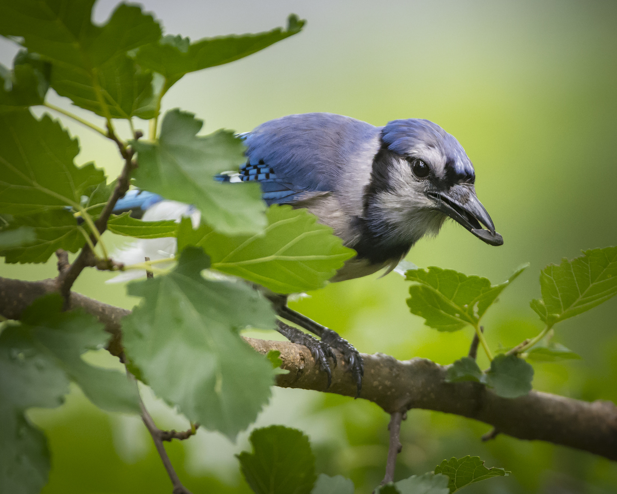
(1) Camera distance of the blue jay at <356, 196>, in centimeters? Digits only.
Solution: 30.5
